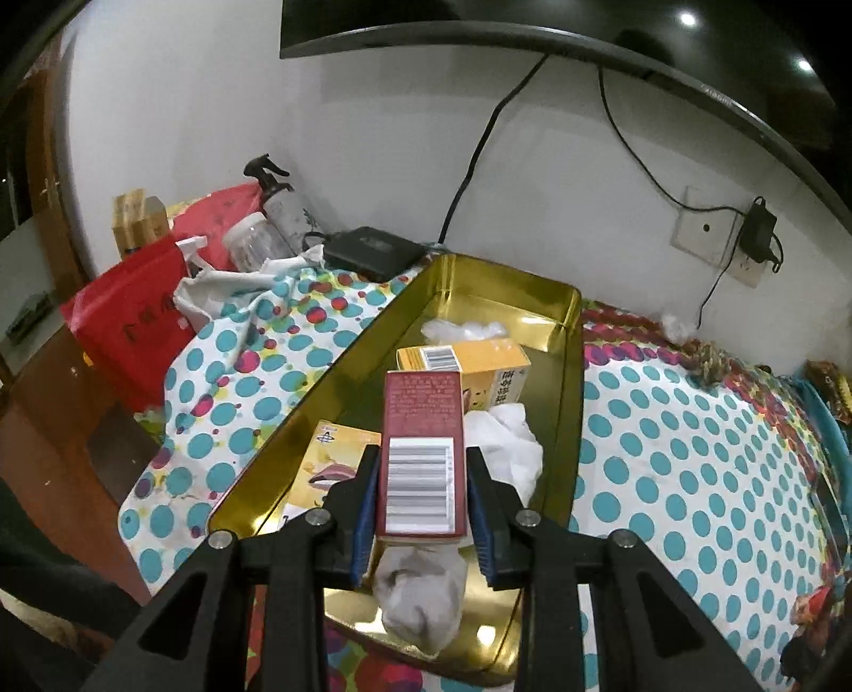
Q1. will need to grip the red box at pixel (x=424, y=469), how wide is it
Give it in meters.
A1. 0.028 m

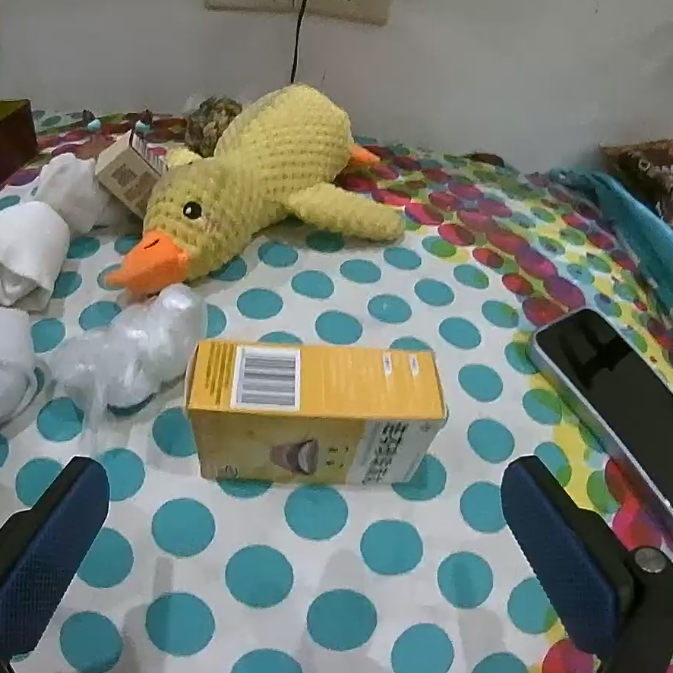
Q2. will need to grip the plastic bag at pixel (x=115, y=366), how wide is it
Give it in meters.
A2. 0.035 m

